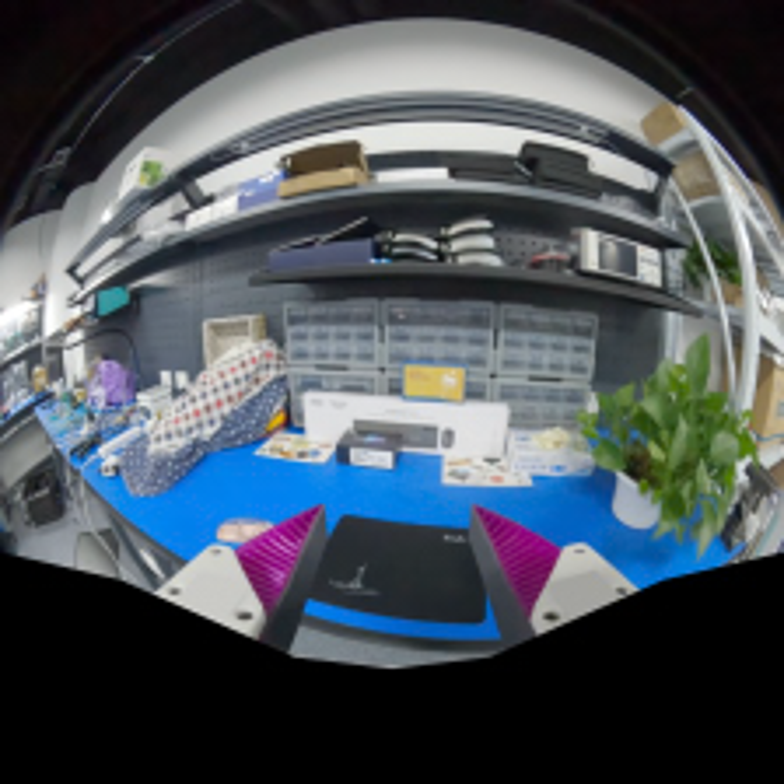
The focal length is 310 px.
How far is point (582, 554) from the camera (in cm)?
8.4
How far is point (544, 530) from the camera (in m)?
0.474
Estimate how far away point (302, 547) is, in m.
0.112
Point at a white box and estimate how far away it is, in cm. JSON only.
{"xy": [470, 428], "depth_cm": 74.7}
